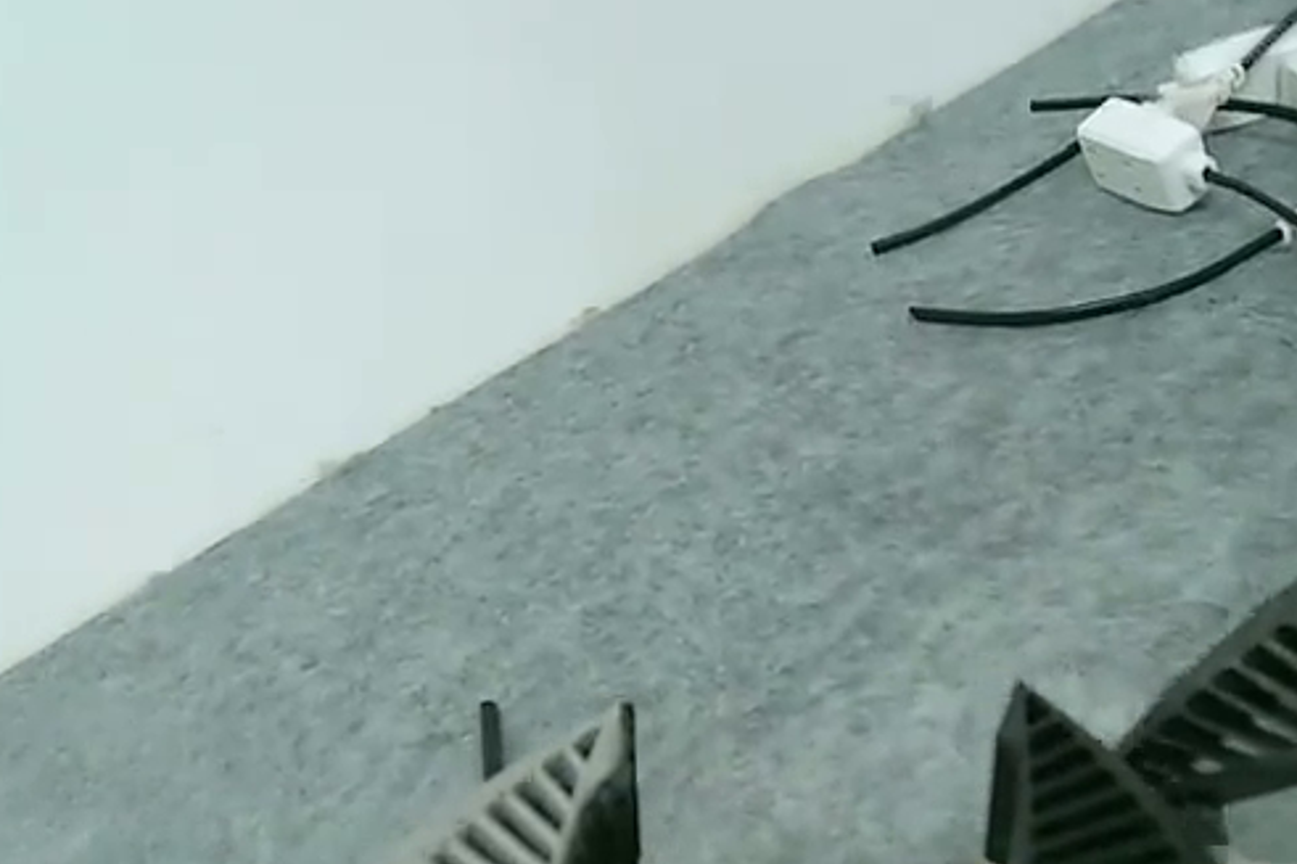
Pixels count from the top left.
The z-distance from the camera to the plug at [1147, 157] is 41.1 cm.
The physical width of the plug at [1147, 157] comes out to 3.3 cm.
